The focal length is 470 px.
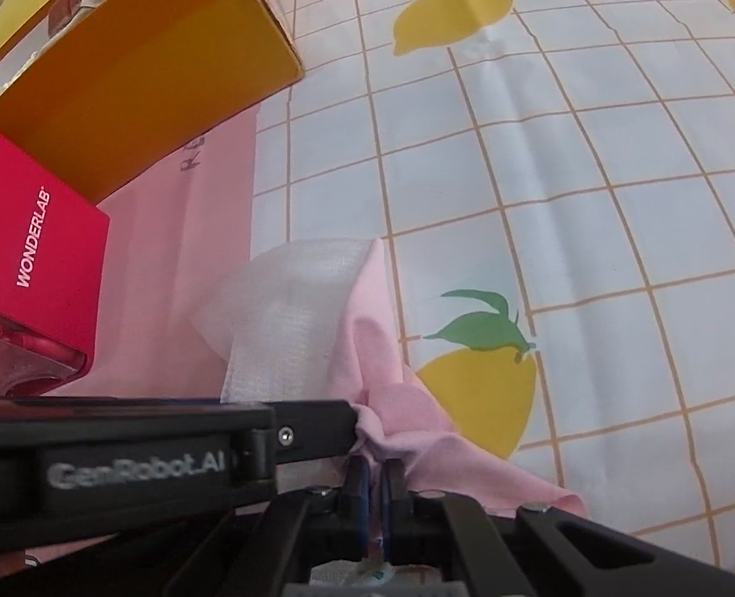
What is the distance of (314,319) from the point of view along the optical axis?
0.179 m

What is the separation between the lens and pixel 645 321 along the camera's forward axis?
0.156 m

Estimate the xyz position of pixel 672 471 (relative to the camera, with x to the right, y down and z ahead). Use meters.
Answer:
(0.104, 0.055, 0.131)

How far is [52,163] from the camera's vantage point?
0.254 meters

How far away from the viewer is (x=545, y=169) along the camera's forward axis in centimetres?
19.5

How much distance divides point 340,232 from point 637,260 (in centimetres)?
12.7

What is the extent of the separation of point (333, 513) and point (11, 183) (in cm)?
24.8

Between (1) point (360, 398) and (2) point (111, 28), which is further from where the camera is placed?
(2) point (111, 28)

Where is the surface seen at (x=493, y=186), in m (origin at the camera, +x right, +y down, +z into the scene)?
(0.054, -0.049, 0.200)

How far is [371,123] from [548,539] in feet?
0.712

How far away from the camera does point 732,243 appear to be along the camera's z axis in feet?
0.504

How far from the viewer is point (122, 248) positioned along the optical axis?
0.271 meters

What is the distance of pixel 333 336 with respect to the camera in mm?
167

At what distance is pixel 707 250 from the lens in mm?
157

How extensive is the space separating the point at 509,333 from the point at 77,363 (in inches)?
8.89

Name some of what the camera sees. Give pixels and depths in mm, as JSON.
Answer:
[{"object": "red box", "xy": [0, 247], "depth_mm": 193}, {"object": "pink cloth", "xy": [385, 394], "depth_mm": 147}, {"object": "lemon-print sheet", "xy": [609, 170], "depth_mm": 185}]

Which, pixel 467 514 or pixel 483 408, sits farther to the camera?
pixel 483 408

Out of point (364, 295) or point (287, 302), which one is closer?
point (364, 295)
